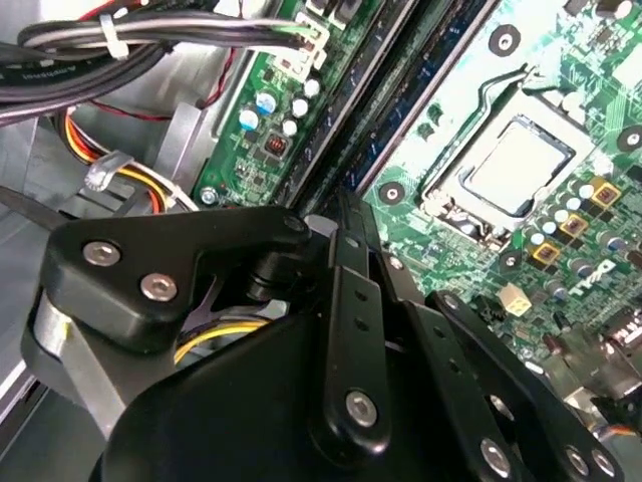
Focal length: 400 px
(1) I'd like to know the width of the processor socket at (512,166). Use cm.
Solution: 5.6cm.
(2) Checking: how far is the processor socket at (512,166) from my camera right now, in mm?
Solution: 173mm.
